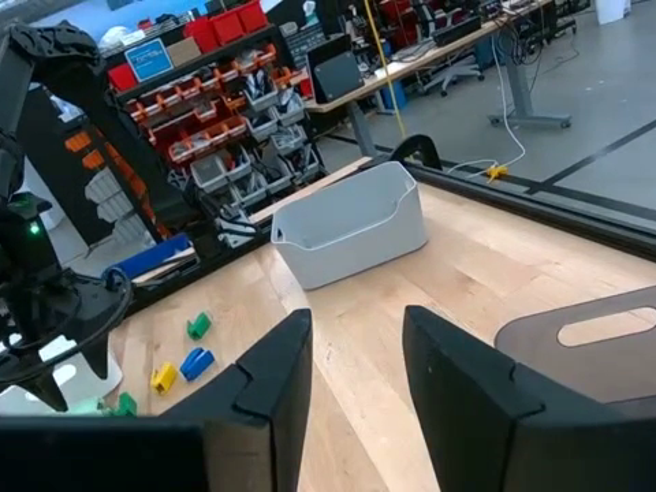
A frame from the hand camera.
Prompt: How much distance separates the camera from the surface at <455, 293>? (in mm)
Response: about 464 mm

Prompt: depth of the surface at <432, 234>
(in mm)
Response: about 586 mm

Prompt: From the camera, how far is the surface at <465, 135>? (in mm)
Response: about 3350 mm

